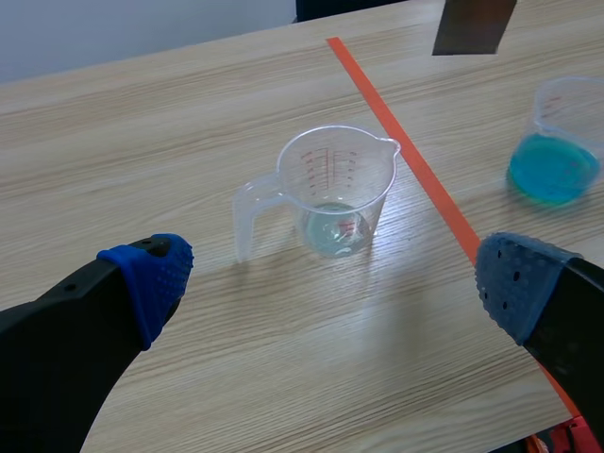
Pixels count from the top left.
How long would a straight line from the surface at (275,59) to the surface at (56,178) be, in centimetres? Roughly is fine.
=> That's roughly 32 cm.
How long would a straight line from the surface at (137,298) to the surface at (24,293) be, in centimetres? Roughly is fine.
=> That's roughly 34 cm.
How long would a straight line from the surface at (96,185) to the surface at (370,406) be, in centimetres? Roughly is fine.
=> That's roughly 36 cm.
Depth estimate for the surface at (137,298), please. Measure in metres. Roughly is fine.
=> Roughly 0.09 m.
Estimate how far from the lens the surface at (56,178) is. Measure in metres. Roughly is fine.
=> 0.42 m.
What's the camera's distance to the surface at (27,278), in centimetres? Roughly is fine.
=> Its depth is about 35 cm.
